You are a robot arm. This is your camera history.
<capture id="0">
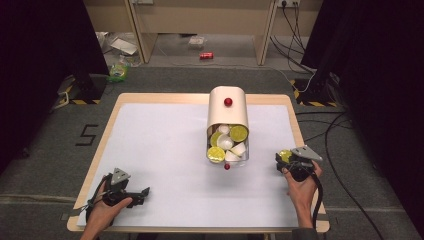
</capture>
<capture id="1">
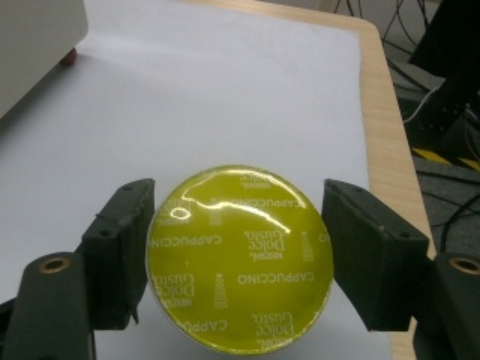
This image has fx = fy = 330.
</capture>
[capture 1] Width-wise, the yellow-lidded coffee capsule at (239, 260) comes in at 4.4 cm.
